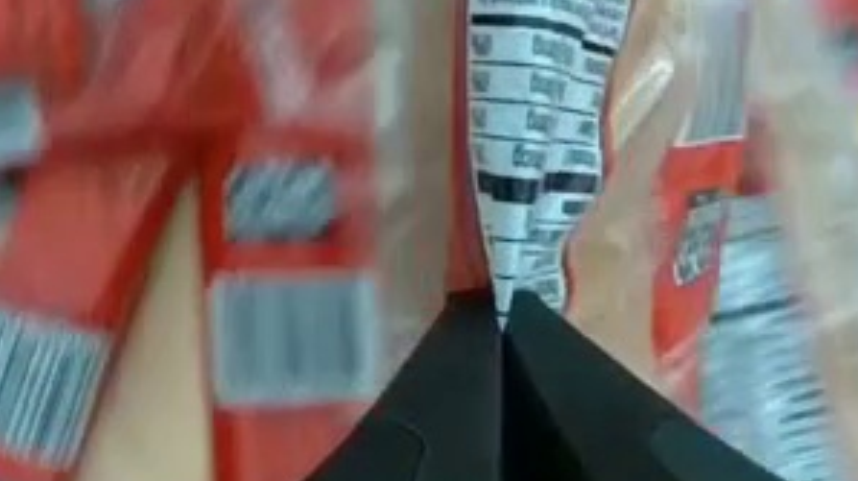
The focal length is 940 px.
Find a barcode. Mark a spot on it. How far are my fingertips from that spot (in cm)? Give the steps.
Where the fingertips would meet: at (500, 330), depth ≈ 10.9 cm
Barcode: at (295, 338), depth ≈ 20.5 cm
Ahead = object depth - fingertip depth = 20.5 - 10.9 = 9.6 cm
Right of the fingertips ≈ -3.6 cm
Down from the fingertips ≈ 1.8 cm
Total distance = sqrt(ahead^2 + right^2 + down^2) = sqrt(9.6^2 + (-3.6)^2 + 1.8^2) = 10.4 cm
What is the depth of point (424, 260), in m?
0.208
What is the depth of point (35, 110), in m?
0.191
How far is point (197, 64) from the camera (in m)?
0.200
